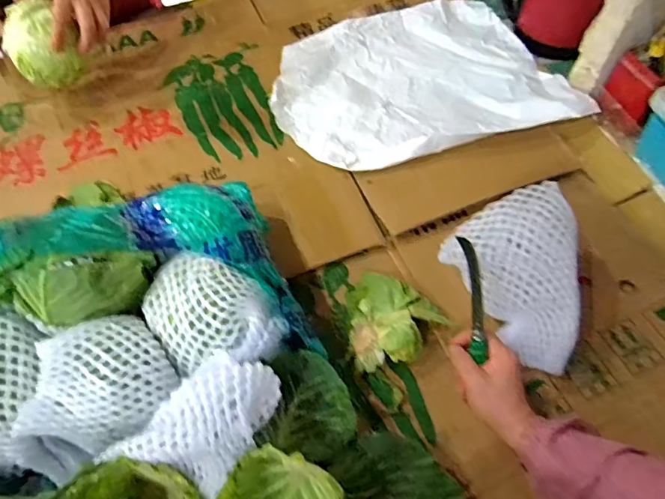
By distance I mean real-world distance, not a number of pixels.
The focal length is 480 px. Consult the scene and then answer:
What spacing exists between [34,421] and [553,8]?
3.023 ft

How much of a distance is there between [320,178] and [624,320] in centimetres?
45.0

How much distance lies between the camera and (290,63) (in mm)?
857

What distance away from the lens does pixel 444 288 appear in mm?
653

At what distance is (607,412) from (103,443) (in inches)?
21.85

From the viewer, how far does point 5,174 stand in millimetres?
742

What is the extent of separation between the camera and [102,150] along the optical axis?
30.33 inches

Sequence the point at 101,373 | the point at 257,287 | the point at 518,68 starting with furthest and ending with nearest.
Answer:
the point at 518,68 > the point at 257,287 > the point at 101,373

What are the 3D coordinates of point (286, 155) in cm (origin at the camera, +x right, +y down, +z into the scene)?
(-7.1, -14.5, 74.9)

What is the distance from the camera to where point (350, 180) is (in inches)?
28.28

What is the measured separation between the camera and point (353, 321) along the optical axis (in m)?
0.611

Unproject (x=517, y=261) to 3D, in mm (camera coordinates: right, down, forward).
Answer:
(206, 13, 540)

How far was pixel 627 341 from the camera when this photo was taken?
60.8cm

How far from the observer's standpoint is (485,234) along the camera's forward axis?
55.0 centimetres

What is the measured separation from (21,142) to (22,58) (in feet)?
0.434

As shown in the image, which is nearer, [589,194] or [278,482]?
[278,482]

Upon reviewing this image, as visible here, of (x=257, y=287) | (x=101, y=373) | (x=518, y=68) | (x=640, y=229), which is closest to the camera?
(x=101, y=373)

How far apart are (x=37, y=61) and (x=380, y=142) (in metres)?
0.532

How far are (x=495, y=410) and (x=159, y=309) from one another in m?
0.367

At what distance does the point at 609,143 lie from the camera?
0.773 metres

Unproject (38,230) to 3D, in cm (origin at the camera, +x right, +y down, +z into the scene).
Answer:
(-31.5, -2.0, 52.0)

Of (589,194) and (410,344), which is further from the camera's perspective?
(589,194)

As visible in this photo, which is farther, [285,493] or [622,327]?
[622,327]
